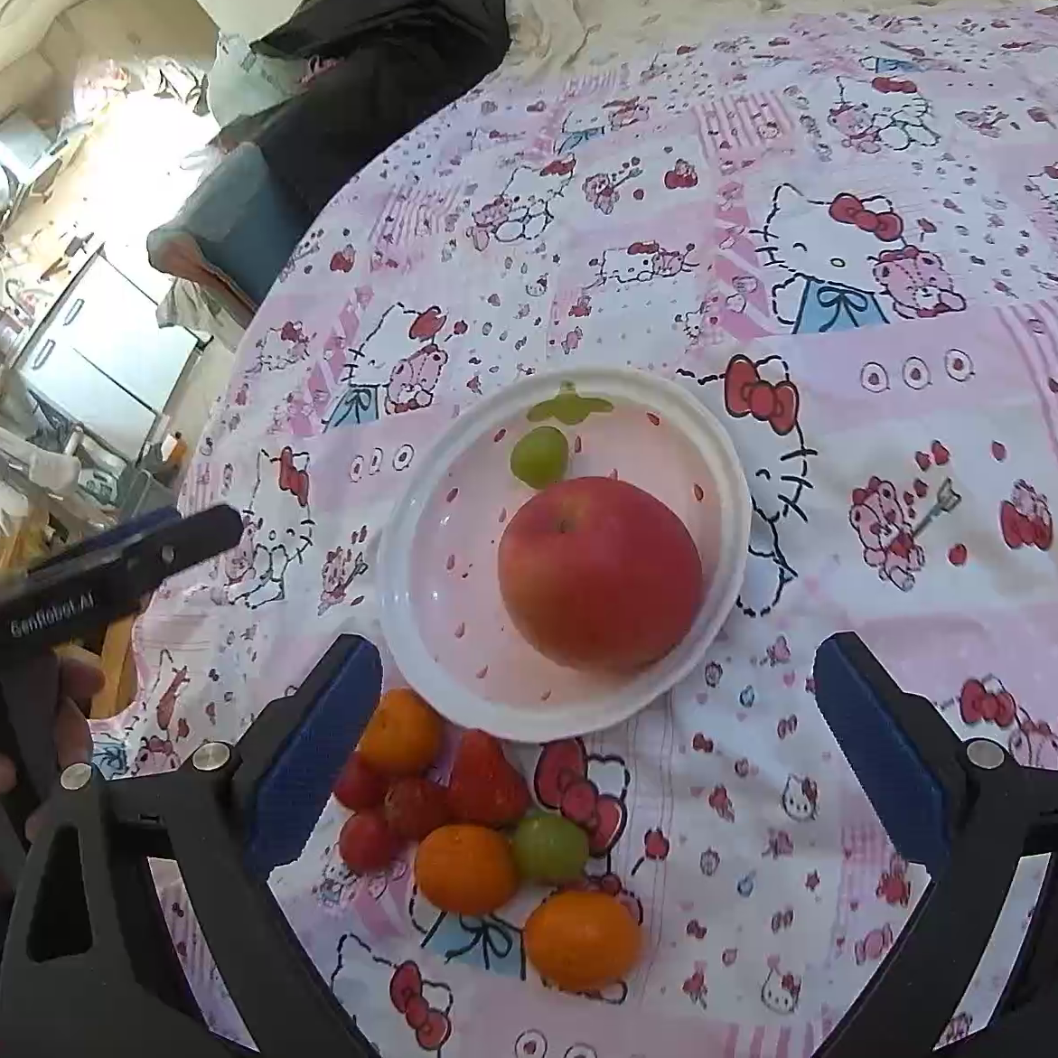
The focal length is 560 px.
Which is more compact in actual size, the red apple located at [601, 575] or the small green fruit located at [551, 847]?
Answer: the small green fruit
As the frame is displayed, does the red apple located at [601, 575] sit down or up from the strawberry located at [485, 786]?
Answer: up
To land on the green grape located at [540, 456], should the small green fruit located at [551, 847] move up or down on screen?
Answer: up
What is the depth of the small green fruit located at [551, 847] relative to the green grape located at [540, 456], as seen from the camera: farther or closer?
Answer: closer
